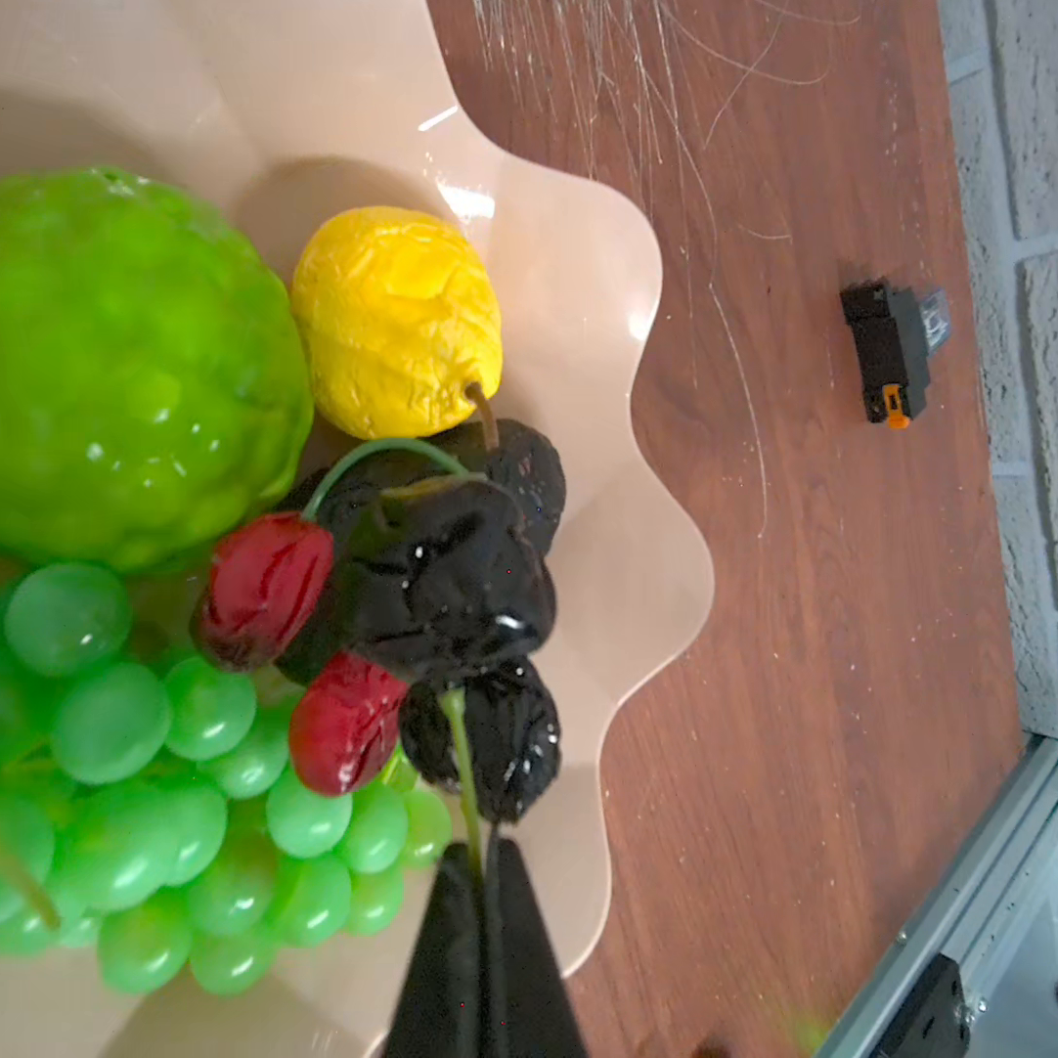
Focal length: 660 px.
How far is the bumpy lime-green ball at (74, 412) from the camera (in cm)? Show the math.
Actual size ≈ 6.3 cm
Edges: (30, 558), (146, 180)
Size in the image = √((146 - 30)² + (558 - 180)²) = 395 px
Distance = focal length · actual size / size in the image = 660 · 6.3 / 395 = 10.5 cm
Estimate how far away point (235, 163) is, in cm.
15.8
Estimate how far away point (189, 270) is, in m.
0.110
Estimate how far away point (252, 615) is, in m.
0.118
